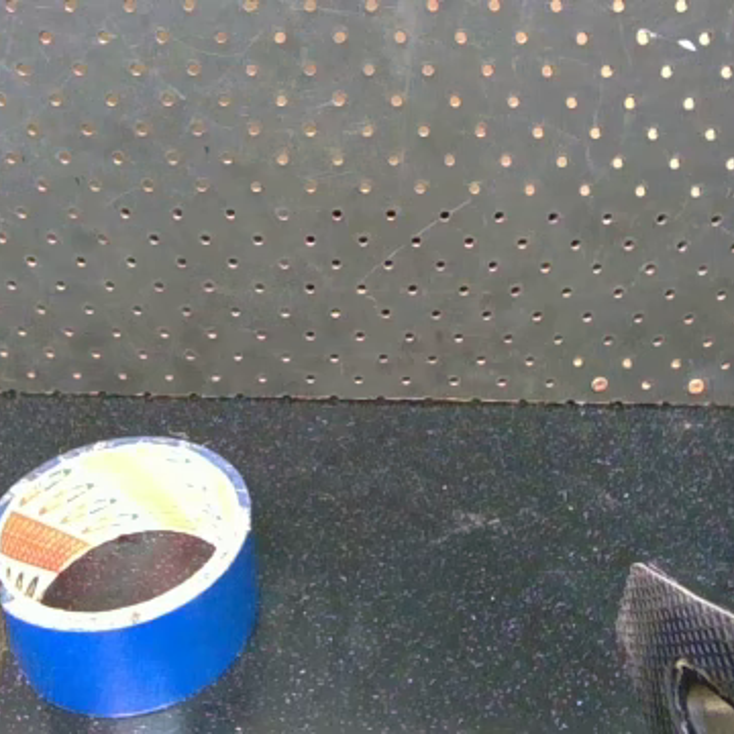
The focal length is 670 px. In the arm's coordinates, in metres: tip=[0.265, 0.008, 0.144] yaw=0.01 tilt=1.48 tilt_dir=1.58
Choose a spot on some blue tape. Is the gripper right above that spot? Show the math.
Blue tape: pixel (131, 571)
Spot straight below the gripper: below the image
Offset right in the image ≈ -0.077 m
Offset up in the image ≈ 0.115 m
Image right, in the arm's axes = (cos(yaw), sin(yaw)) = (cos(0.01), sin(0.01)) = (1.000, 0.010)
Image up, in the arm's axes = (-sin(yaw), cos(yaw)) = (-0.010, 1.000)
Move = offset right × image right + offset up × image up = -0.077 × (1.000, 0.010) + 0.115 × (-0.010, 1.000) = (-0.078, 0.114) m
Goal = tip + move = (0.265, 0.008) + (-0.078, 0.114) = (0.187, 0.122) m
Distance to move = √((-0.078)² + 0.114²) = 0.138 m
Lined up (within 0.02 m)? 0.138 ≥ 0.02, so no
